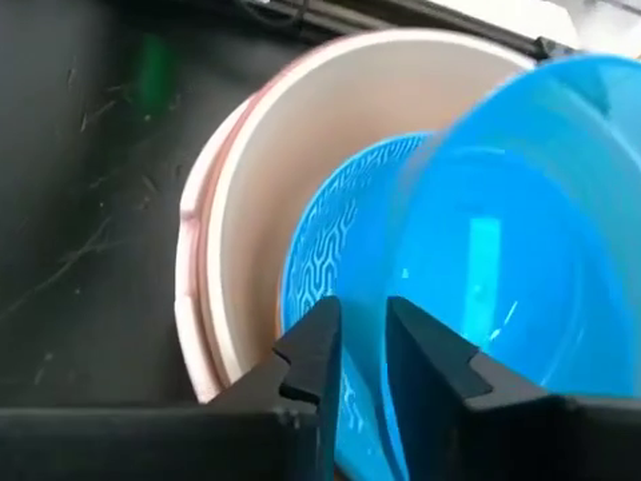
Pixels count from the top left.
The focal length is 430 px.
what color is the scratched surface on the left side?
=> black
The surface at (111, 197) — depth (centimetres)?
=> Close to 20.6 cm.
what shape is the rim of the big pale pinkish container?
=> round
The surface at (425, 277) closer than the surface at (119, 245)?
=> yes
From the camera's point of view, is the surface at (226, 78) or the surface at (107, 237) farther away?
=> the surface at (226, 78)
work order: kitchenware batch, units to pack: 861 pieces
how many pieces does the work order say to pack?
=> the work order says to pack 861 pieces.
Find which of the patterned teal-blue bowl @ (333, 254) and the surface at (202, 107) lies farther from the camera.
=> The surface at (202, 107), by depth.
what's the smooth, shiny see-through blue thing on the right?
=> a blue plastic bowl or cup
